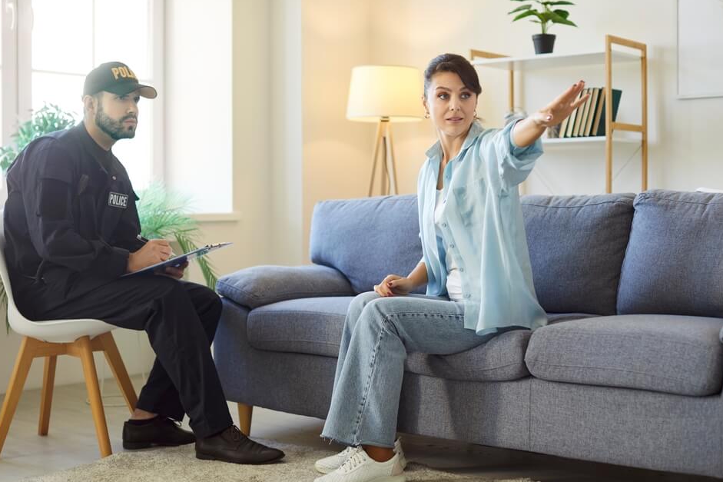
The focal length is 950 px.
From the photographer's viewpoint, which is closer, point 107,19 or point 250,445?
point 250,445

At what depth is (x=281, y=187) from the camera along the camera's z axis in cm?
473

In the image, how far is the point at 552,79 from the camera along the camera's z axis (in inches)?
177

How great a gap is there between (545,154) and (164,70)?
6.32 ft

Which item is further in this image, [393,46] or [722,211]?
[393,46]

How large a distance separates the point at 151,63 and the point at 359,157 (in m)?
1.17

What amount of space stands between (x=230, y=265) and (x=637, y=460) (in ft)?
8.80

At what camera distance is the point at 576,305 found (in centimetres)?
279

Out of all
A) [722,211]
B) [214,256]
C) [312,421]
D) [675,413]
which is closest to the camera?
[675,413]

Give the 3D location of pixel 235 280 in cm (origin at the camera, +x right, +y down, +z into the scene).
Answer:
(-41, 13, 308)

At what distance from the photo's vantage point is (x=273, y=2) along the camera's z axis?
4714mm

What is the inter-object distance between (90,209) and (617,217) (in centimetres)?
158

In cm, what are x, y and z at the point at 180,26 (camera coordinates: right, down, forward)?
(-89, -106, 469)

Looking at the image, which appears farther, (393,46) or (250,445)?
(393,46)

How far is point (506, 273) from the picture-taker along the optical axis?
8.00 feet

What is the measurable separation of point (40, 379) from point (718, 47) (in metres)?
3.19

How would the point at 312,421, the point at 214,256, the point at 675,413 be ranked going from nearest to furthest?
the point at 675,413 → the point at 312,421 → the point at 214,256

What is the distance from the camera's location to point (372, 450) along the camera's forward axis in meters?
2.45

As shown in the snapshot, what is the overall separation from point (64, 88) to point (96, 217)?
5.31 feet

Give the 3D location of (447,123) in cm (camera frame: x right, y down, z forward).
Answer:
(23, -32, 254)

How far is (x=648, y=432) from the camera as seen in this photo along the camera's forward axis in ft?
7.27

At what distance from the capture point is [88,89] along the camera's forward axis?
2951 mm

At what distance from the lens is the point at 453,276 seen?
258 cm
